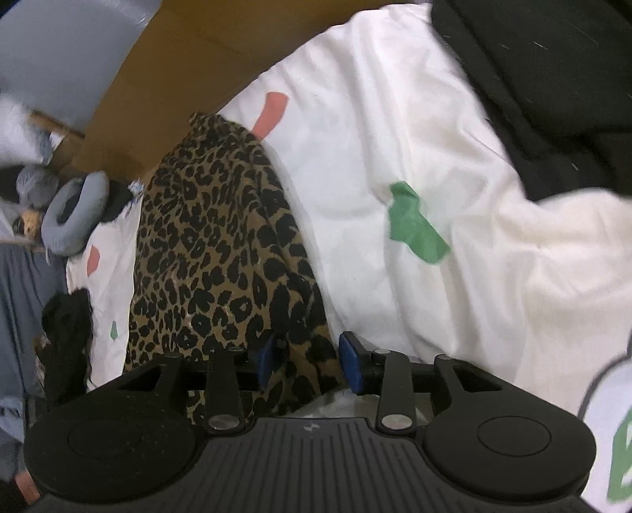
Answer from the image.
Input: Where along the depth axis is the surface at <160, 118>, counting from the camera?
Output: 0.44 m
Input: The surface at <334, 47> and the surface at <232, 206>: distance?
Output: 0.20 m
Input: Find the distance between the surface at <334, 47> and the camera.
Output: 0.24 m
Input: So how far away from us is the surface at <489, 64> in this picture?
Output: 0.12 m
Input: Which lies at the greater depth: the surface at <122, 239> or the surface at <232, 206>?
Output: the surface at <122, 239>
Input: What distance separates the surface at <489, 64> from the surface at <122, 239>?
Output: 0.65 m
